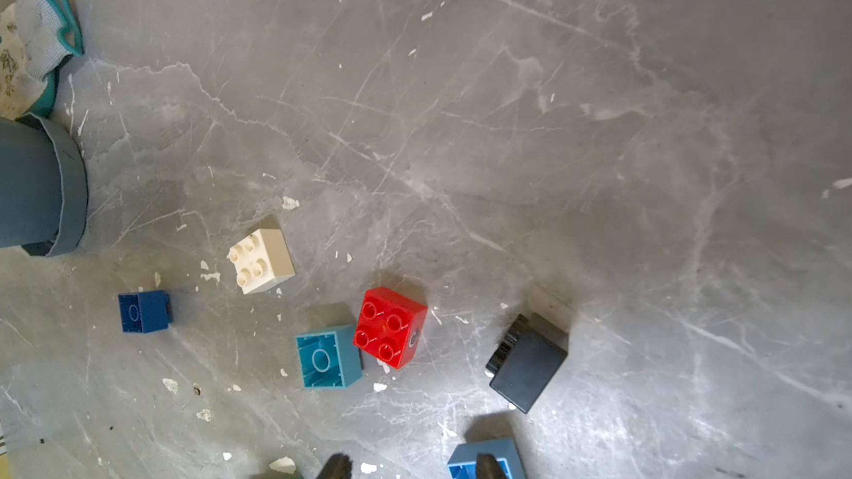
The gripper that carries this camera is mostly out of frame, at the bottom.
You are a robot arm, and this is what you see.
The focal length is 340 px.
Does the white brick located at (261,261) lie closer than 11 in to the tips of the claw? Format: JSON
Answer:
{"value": true}
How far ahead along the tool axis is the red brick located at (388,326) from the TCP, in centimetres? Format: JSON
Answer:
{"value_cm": 9.2}
